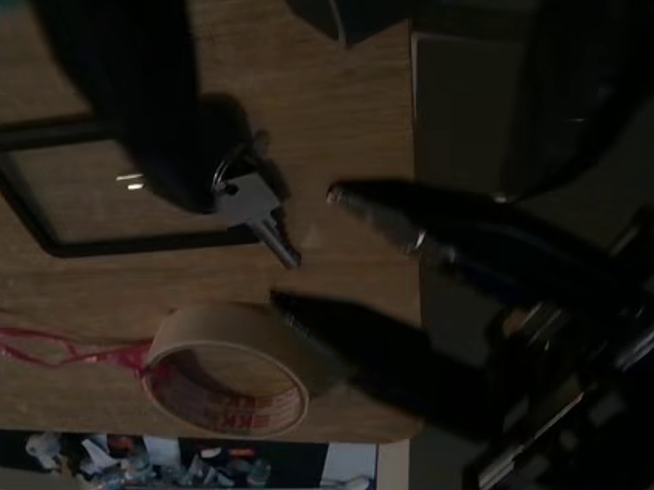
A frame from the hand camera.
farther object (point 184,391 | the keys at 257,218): point 184,391
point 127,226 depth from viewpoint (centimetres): 26.3
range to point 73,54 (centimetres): 6.9
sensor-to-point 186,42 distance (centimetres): 7.5
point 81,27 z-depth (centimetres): 6.5
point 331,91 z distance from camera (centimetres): 20.9
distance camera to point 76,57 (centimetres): 7.0
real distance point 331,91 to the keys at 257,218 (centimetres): 6.2
